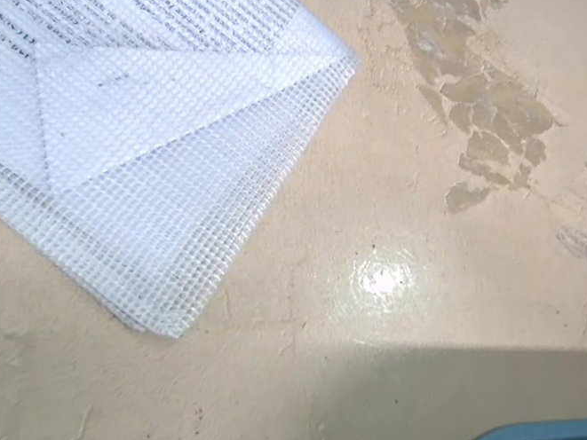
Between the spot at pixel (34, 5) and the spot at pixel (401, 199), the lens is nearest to the spot at pixel (34, 5).
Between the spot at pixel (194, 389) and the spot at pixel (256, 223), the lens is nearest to the spot at pixel (194, 389).
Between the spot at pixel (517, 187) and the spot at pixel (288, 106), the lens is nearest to the spot at pixel (288, 106).
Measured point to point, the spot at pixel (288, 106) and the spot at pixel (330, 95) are 24mm apart.
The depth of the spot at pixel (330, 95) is 282mm.
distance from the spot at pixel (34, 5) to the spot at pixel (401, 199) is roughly 167mm
